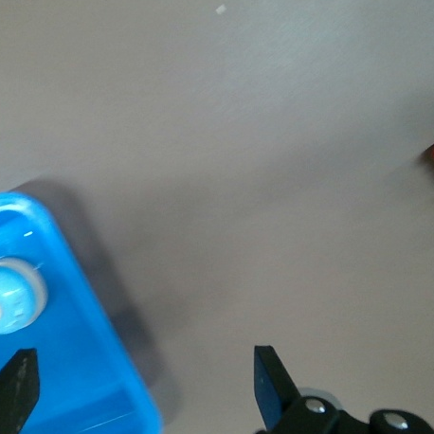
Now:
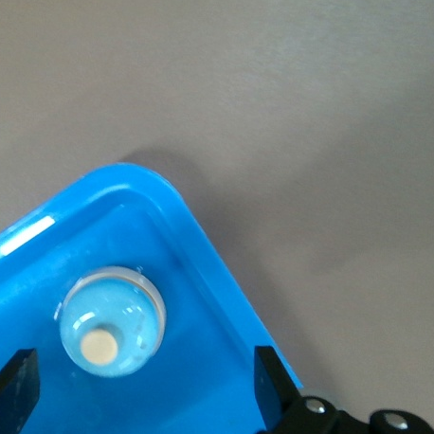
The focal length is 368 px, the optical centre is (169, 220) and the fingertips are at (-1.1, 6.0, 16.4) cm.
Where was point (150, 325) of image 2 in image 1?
[28, 303]
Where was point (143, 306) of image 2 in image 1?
[24, 291]
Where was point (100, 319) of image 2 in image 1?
out of view
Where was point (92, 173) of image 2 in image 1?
out of view
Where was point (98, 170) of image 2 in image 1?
out of view
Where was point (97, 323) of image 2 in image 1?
out of view
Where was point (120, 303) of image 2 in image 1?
[7, 287]
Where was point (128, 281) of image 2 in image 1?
[18, 272]
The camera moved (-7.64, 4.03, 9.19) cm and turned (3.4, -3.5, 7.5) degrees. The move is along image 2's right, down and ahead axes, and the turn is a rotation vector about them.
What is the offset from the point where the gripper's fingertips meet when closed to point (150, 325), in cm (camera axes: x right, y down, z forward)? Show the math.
In image 1: (28, 303)
Lens distortion: small
Corrected for the turn = (28, 303) rotated by (-3.4, 3.5, -7.5) degrees = (64, 341)
Disparity in x = 64 - 150 = -86 px
Pixels from centre = 64 - 169 = -105 px
Depth = (focal length × move right - pixels from centre × move ahead) / disparity = (368 × (-7.64) - (-105) × 9.19) / (-86) = (-2811.52 - (-964.95)) / (-86) = -1846.57 / (-86) = 21.5 cm
Right of the camera = (x - centre x) × depth / focal length = (150 - 169) × 21.5 / 368 = -1.1 cm
Down from the camera = (y - centre y) × depth / focal length = (325 - 220) × 21.5 / 368 = 6.1 cm
From the fingertips = (right, down, depth) - fingertips = (-1.1, 6.1, 21.5) - (-1.1, 6.0, 16.4) = (0.0, 0.1, 5.1) cm
Between the fingers? no
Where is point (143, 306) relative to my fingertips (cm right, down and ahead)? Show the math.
In image 1: (24, 291)
Lens distortion: small
Corrected for the turn = (24, 291) rotated by (-3.4, 3.5, -7.5) degrees = (59, 329)
Disparity in x = 59 - 143 = -84 px
Pixels from centre = 59 - 169 = -110 px
Depth = (focal length × move right - pixels from centre × move ahead) / disparity = (368 × (-7.64) - (-110) × 9.19) / (-84) = (-2811.52 - (-1010.9)) / (-84) = -1800.62 / (-84) = 21.4 cm
Right of the camera = (x - centre x) × depth / focal length = (143 - 169) × 21.4 / 368 = -1.5 cm
Down from the camera = (y - centre y) × depth / focal length = (306 - 220) × 21.4 / 368 = 5.0 cm
From the fingertips = (right, down, depth) - fingertips = (-1.5, 5.0, 21.4) - (-1.1, 6.0, 16.4) = (-0.4, -1.0, 5.0) cm
Between the fingers? no
